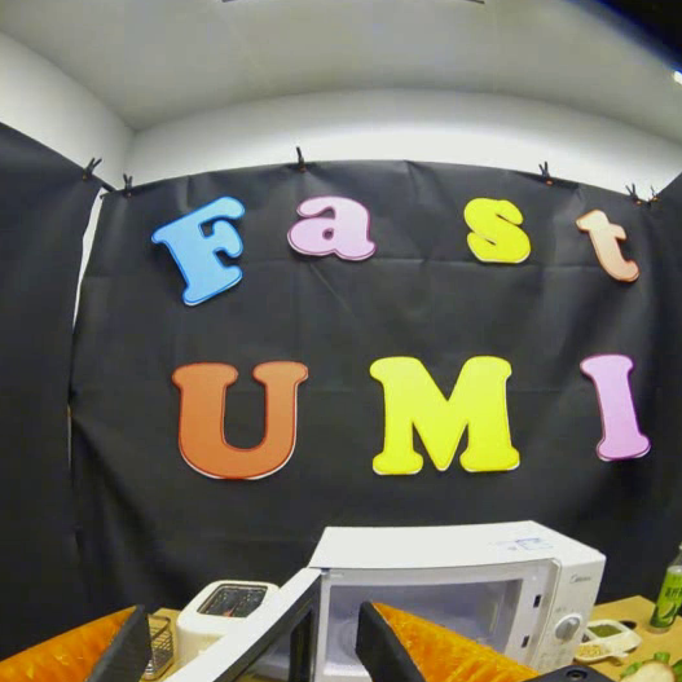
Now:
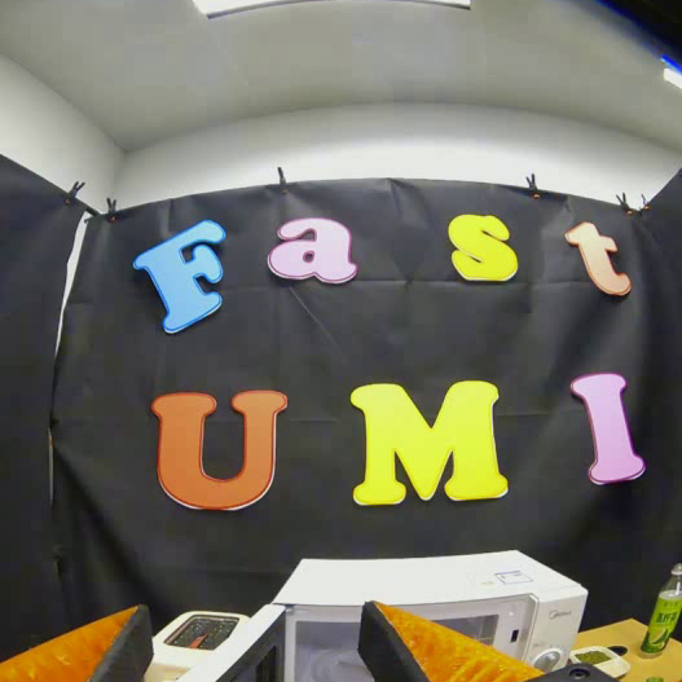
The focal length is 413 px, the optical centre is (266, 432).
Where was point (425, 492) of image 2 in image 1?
[441, 463]
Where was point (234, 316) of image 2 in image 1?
[255, 289]
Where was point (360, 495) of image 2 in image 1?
[379, 464]
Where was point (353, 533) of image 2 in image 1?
[374, 502]
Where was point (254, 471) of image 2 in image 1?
[275, 441]
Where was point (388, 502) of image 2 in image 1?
[406, 472]
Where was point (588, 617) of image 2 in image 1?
[604, 586]
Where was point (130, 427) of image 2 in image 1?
[150, 398]
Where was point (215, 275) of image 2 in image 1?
[235, 249]
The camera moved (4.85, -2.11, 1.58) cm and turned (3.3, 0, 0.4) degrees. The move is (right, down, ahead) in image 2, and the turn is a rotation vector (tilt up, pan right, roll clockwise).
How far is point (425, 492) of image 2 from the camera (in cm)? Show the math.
In image 1: (441, 463)
Lens distortion: too large to triangulate
Estimated depth ≈ 85.2 cm
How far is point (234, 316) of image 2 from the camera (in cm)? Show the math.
In image 1: (255, 289)
Lens distortion: too large to triangulate
Estimated depth ≈ 101.4 cm
